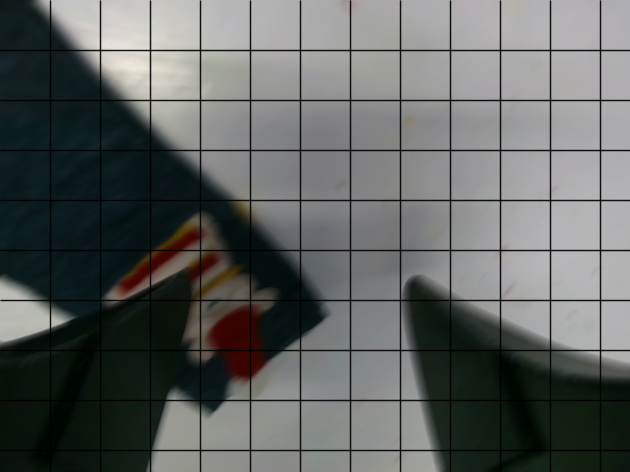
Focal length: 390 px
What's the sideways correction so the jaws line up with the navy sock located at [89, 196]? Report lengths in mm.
left 82mm

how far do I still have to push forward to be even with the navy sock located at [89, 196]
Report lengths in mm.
25mm

